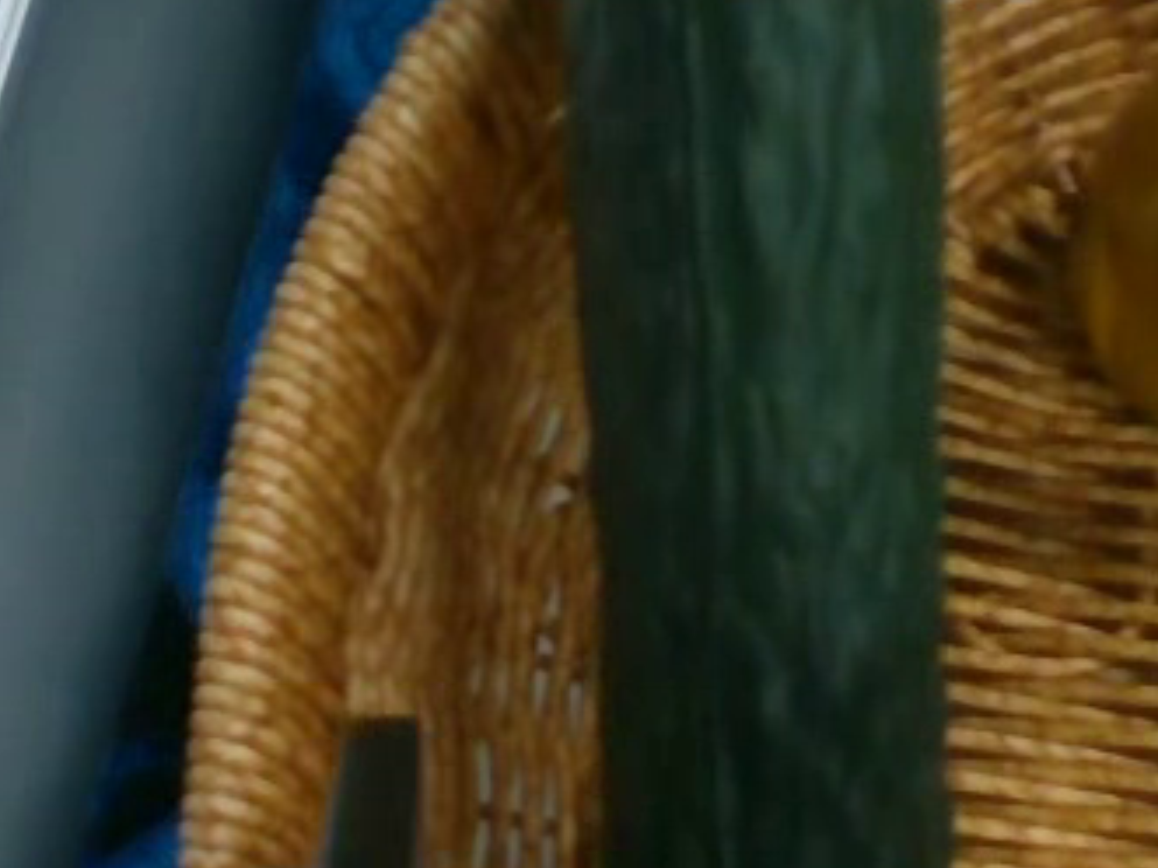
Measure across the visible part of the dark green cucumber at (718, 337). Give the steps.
Actual size ≈ 3.6 cm
Edge pixels: (585, 342), (938, 331)
Apparent size = √((938 − 585)² + (342 − 331)²) = 353 px
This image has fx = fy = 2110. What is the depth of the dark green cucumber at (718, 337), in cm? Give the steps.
Distance = focal length × actual size / apparent size = 2110 × 3.6 / 353 = 21.5 cm
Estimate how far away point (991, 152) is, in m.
0.285
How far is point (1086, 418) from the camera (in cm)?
28.1
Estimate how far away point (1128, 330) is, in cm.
26.0
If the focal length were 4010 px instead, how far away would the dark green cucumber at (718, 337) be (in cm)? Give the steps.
Distance = focal length × actual size / apparent size = 4010 × 3.6 / 353 = 40.9 cm
